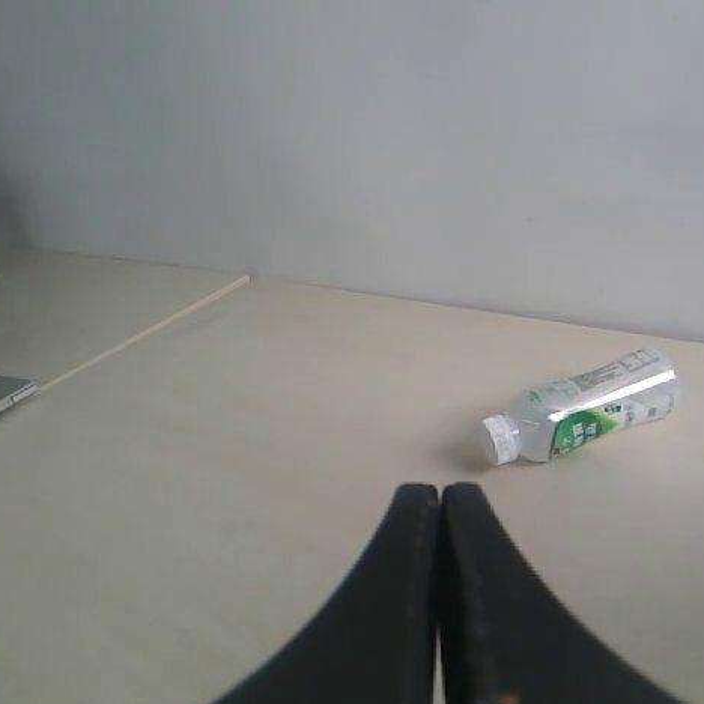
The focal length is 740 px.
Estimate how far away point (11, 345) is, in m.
1.07
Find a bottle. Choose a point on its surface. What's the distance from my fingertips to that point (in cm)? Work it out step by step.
Where the fingertips would meet: pixel (444, 540), depth ≈ 12.0 cm
Bottle: pixel (563, 414), depth ≈ 61.5 cm
Ahead = object depth - fingertip depth = 61.5 - 12.0 = 49.5 cm
Right of the fingertips ≈ 10.5 cm
Down from the fingertips ≈ 3.5 cm
Straight-line distance = √(ahead² + right² + down²) = √(49.5² + 10.5² + 3.5²) = 50.7 cm
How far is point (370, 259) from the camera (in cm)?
100.9
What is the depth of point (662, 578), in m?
0.51
